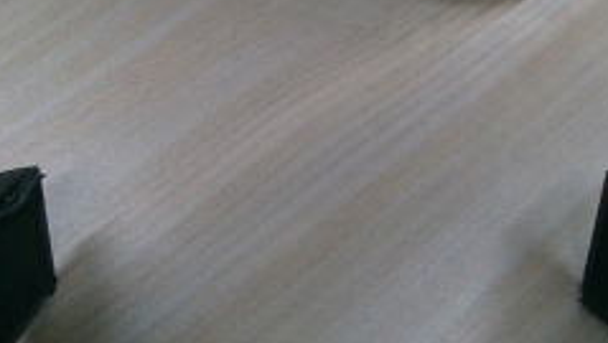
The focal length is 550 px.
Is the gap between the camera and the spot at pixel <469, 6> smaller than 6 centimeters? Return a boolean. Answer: false
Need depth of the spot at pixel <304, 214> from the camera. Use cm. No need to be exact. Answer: 11 centimeters
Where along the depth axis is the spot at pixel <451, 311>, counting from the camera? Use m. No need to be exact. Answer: 0.10 meters
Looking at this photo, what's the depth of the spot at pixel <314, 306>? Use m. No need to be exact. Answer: 0.10 meters
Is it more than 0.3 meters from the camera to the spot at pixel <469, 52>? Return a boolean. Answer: false
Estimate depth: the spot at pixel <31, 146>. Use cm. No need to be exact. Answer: 11 centimeters
